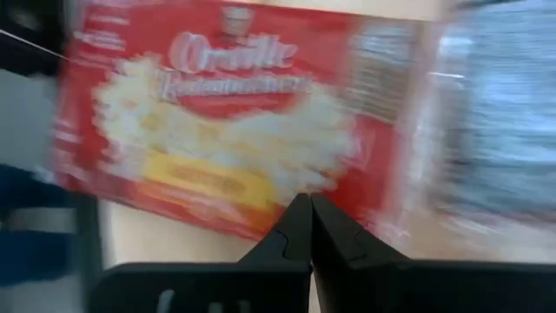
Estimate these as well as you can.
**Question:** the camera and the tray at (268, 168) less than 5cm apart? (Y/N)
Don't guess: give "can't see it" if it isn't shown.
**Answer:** can't see it

